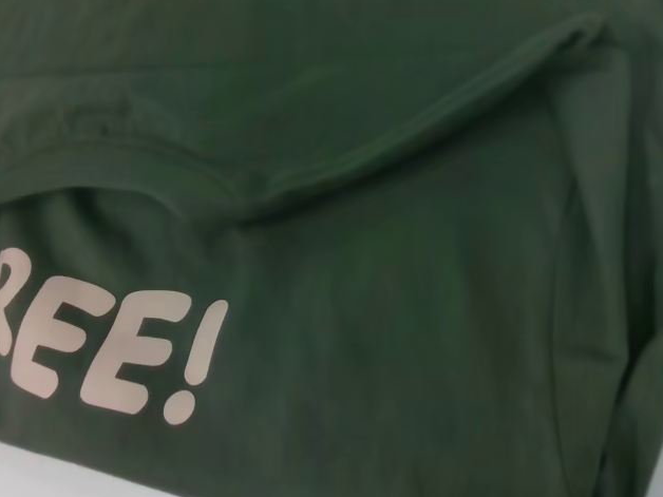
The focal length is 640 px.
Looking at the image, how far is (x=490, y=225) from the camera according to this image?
0.23 meters

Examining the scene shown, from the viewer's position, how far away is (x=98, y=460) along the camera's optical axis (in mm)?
269

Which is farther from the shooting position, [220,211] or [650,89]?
[220,211]

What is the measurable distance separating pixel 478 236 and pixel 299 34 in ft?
0.43

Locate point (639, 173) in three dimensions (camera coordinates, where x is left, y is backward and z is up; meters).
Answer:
(-0.105, -0.219, 0.026)

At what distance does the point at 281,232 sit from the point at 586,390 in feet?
0.43

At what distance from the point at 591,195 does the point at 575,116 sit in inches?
1.23

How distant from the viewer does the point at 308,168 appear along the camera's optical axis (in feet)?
0.88

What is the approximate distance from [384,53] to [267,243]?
3.74 inches

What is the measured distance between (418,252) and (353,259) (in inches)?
1.05

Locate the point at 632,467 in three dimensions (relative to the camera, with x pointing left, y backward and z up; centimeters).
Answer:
(-9.2, -19.5, -6.7)

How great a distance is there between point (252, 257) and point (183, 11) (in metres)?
0.15

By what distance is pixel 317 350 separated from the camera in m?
0.24

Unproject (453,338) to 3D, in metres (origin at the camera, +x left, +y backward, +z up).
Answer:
(-0.043, -0.223, -0.031)

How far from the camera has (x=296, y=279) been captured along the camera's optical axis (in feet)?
0.84

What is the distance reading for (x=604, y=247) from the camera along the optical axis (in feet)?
0.70

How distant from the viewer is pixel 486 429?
21.1 cm

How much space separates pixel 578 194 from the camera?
22.4cm

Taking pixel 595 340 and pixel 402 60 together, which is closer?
pixel 595 340

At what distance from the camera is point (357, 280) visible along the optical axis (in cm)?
24.6

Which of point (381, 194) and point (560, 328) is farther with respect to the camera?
point (381, 194)
